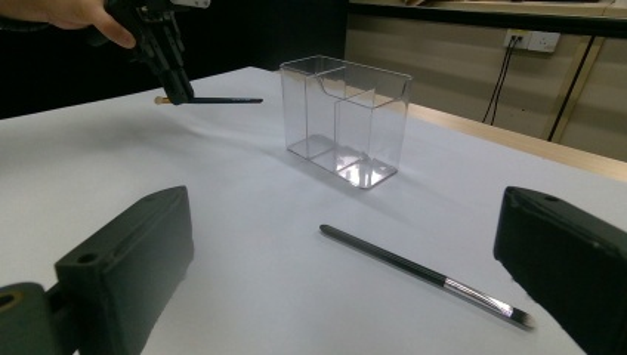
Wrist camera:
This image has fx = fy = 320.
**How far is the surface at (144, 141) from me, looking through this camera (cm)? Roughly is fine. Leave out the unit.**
42

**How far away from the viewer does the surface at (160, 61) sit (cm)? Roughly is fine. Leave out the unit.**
37

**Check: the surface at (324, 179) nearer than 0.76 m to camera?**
yes

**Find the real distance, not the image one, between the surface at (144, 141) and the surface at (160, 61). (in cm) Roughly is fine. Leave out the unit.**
11

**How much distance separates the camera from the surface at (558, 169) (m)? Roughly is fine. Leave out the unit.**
0.34

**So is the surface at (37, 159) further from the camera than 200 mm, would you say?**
yes

